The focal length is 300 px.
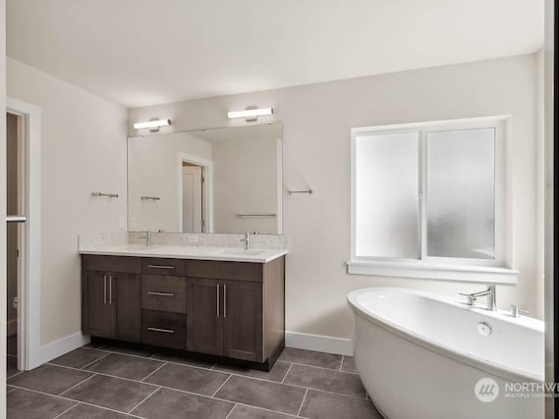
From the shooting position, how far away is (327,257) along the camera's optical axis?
2.71m

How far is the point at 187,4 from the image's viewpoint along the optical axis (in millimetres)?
1692

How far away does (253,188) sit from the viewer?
2.96 metres

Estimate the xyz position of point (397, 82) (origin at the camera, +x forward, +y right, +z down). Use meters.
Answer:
(2.54, 1.00, -1.08)

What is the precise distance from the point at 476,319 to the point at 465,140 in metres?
1.45

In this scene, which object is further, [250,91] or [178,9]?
[250,91]

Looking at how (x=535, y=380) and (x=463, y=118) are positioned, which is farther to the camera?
(x=463, y=118)

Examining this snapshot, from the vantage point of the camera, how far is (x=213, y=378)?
2246 mm

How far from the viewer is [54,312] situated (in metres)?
2.57

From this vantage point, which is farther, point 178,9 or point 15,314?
point 15,314

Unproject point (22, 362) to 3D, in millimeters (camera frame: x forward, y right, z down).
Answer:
(2346, -2010, 1197)

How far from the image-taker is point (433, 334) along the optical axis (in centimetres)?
218

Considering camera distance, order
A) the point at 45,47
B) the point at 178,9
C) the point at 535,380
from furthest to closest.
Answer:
the point at 45,47 > the point at 178,9 > the point at 535,380

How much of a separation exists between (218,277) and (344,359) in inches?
50.8

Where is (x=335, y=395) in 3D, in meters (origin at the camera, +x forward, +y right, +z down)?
(2.02, 0.38, 1.26)

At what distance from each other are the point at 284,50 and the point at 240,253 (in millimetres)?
1730

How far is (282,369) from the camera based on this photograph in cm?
238

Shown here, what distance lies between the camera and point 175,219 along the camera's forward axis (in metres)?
3.23

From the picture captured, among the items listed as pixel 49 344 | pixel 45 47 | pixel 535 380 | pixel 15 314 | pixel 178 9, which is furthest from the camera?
pixel 15 314

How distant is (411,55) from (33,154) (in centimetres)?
305

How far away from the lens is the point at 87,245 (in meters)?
2.87

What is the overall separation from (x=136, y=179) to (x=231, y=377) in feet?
7.56

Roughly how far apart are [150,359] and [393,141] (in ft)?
9.39
